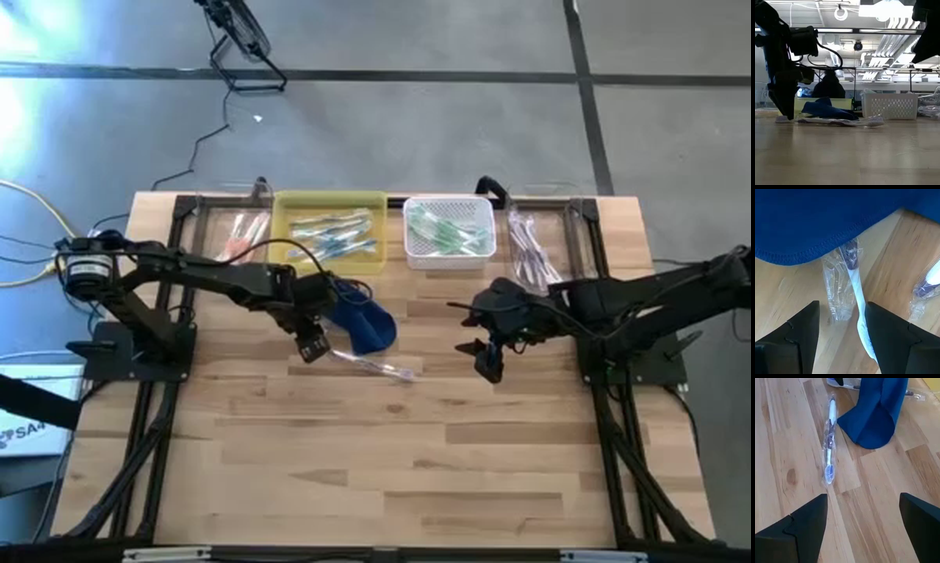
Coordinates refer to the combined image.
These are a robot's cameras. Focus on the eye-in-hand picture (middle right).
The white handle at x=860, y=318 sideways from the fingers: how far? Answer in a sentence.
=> The arm's lateral step to align the jaws with the white handle at x=860, y=318 is 1.2 centimeters to the right.
